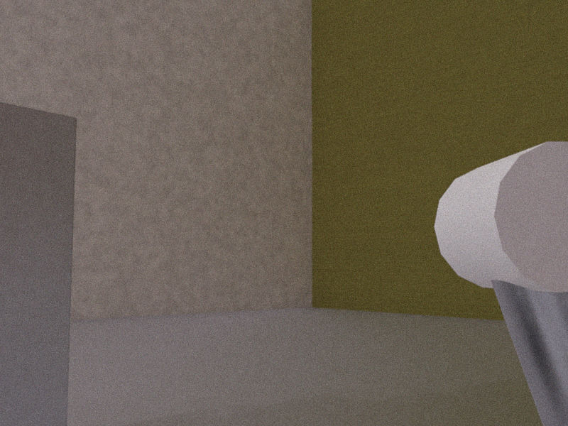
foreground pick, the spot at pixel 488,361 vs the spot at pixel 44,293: the spot at pixel 44,293
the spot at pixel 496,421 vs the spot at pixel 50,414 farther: the spot at pixel 496,421
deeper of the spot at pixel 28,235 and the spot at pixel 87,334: the spot at pixel 87,334
